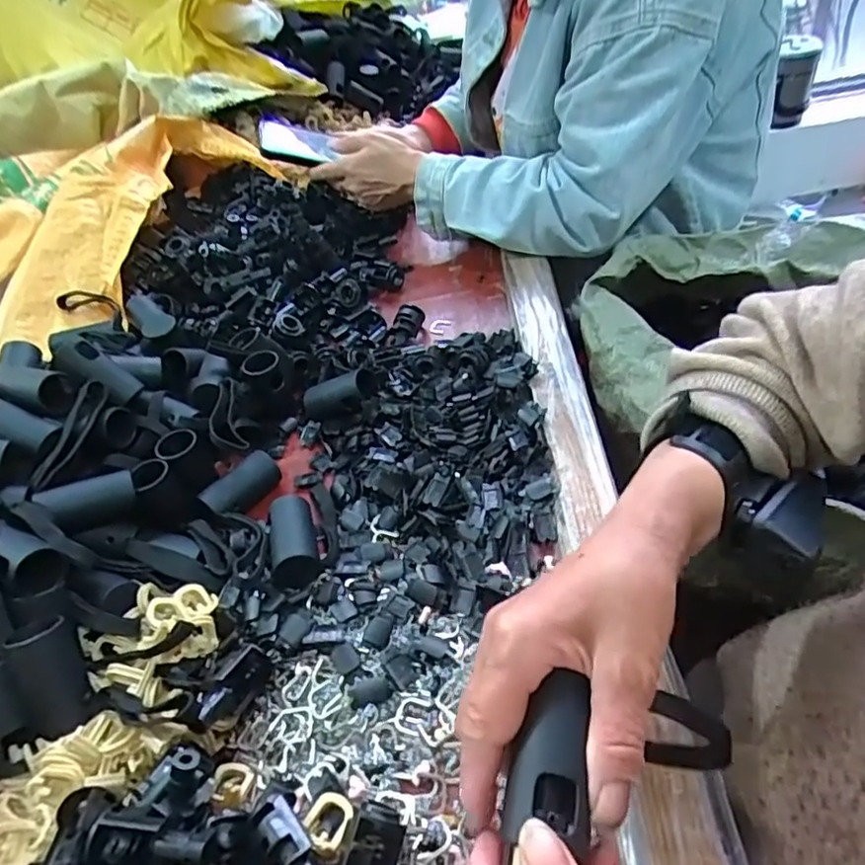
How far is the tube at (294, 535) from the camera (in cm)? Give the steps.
Edges: (290, 494), (299, 589)
Physical span ≈ 6.6 cm
Span in the image = sqrt((299 - 290)^2 + (589 - 494)^2) = 95 px
Focal length ≈ 600 px
Distance = focal length * physical span / span in the image = 600 * 6.6 / 95 = 41.7 cm
